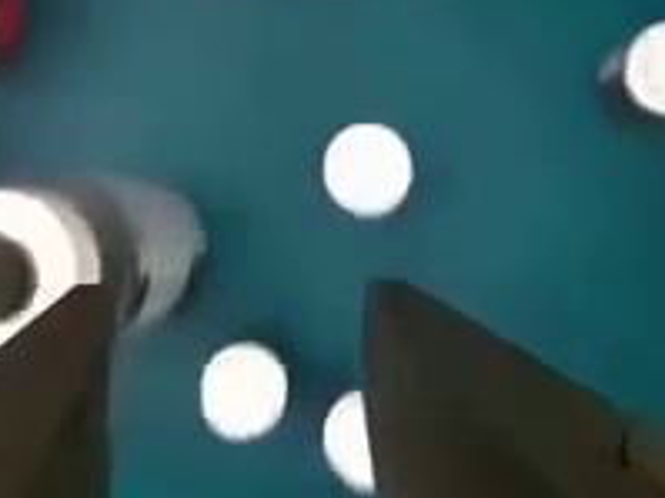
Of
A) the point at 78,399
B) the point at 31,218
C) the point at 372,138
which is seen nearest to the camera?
the point at 78,399

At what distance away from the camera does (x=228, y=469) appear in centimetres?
26.4

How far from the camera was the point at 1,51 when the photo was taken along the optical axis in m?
0.255

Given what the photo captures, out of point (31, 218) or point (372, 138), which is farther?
point (372, 138)

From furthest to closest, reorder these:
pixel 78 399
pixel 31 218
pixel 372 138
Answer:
pixel 372 138 > pixel 31 218 > pixel 78 399

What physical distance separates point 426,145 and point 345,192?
0.138 ft

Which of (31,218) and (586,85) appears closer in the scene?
(31,218)

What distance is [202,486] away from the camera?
0.868 ft

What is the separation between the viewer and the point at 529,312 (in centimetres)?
26.1

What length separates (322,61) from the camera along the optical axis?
0.262 m

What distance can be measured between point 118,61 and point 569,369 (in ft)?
0.422

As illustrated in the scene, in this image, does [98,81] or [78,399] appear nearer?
[78,399]

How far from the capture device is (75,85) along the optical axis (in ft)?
0.870

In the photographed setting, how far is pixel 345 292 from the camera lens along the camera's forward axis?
10.35 inches

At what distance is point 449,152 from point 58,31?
3.98 inches

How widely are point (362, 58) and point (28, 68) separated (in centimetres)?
8.4

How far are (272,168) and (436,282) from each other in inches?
1.84

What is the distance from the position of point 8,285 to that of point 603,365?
14.8 cm

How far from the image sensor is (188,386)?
26.5 cm

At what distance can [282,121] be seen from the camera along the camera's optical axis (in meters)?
0.263

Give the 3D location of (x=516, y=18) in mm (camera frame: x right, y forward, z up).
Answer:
(42, 260, 54)

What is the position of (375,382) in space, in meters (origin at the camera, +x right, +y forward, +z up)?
(0.003, 0.101, -0.012)

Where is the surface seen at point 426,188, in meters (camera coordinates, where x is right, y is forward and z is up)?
(0.021, 0.262, 0.015)
